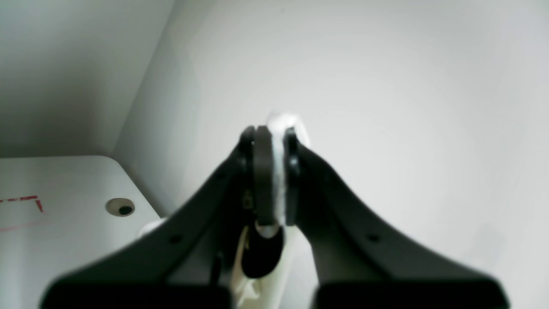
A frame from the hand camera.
Which of these is closer to the viewer: the surface at (x=511, y=264) or the surface at (x=146, y=83)?
1: the surface at (x=146, y=83)
2: the surface at (x=511, y=264)
2
Need depth of the surface at (x=431, y=72) from the camera.
1: 895 millimetres
2: 453 millimetres
2
i need the depth for the surface at (x=217, y=21)
1: 391 millimetres
2: 1199 millimetres
3: 2101 millimetres
4: 684 millimetres
4
How far is the surface at (x=503, y=268) from where the picture was taken?
1: 279 millimetres
2: 189 millimetres
3: 607 millimetres
4: 412 millimetres
4
distance from camera to the surface at (x=503, y=55)?
1: 736 millimetres
2: 402 millimetres
2
Find out if the surface at (x=508, y=143) is farther than 700 millimetres from the camera
1: Yes
2: No
2
